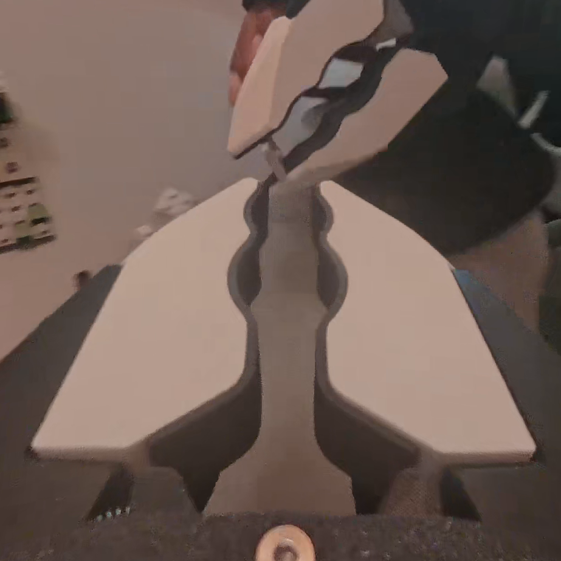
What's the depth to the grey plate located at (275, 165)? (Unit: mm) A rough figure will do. Around 197mm
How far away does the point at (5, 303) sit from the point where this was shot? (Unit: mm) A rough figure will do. Around 208mm
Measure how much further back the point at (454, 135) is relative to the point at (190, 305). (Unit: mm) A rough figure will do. Around 251mm
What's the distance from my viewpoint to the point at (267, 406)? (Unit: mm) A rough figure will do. Around 223mm
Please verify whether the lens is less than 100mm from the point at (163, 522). Yes
